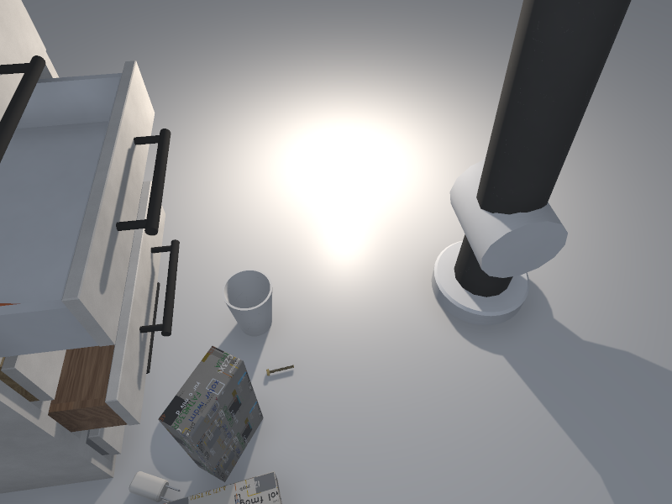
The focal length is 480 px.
As seen in the photo, which lies farther from the camera: the cup @ (248, 296) or the charger @ (149, 486)?
The cup.
Could you estimate how far the spot at pixel (247, 128) is from the camera?
101.2cm, roughly.
I want to know how far the box @ (214, 413) is from the camera.
The box @ (214, 413) sits about 47.5cm away.
